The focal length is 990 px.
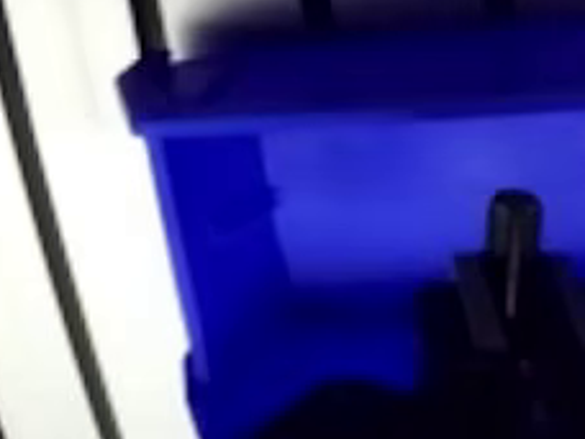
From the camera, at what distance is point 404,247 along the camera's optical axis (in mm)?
293

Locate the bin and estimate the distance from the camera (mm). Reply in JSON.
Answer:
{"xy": [486, 91], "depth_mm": 203}

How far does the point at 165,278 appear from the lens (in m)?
0.316

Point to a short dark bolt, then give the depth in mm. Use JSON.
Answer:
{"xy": [506, 237], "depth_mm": 169}

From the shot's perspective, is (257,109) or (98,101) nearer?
(257,109)

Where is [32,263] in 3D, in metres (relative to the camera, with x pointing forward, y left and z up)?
(0.323, 0.087, -0.015)

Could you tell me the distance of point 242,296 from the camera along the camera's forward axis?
288 millimetres

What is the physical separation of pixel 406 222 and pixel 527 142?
43mm

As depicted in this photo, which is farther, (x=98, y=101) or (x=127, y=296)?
(x=127, y=296)

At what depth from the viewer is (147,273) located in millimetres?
316

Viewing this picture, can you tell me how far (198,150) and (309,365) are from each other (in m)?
0.071

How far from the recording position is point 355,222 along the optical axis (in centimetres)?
29.2

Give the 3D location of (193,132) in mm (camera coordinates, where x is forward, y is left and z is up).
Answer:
(213, 21, 19)

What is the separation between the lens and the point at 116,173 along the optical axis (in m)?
0.303

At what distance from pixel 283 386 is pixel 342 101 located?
10.1 centimetres

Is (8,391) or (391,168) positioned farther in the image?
(8,391)

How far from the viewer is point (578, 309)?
153 mm

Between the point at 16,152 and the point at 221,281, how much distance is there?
0.083 meters

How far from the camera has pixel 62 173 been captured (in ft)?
1.005
